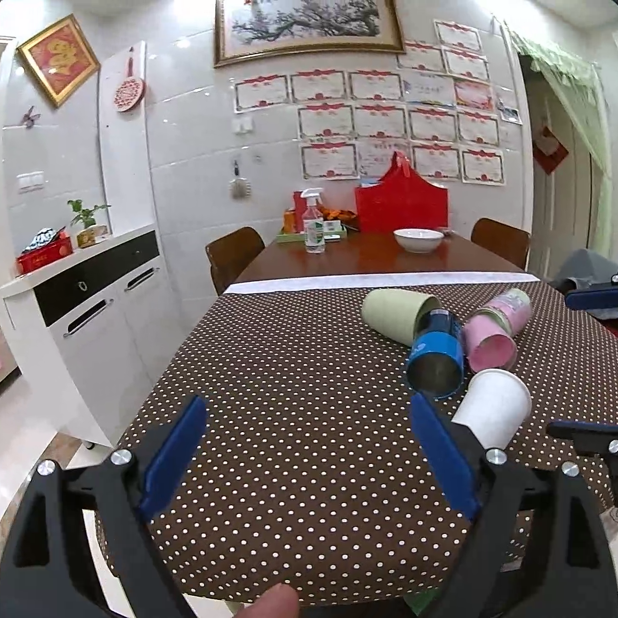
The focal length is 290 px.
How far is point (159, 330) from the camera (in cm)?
146.2
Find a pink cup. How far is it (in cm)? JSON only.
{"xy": [490, 348], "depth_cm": 30.5}
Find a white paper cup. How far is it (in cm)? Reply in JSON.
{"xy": [495, 406], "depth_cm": 20.2}
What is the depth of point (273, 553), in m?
0.167
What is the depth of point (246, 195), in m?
1.364
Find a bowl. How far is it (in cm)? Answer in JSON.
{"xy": [416, 241], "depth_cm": 83.9}
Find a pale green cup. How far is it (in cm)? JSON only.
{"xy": [390, 312], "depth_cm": 39.5}
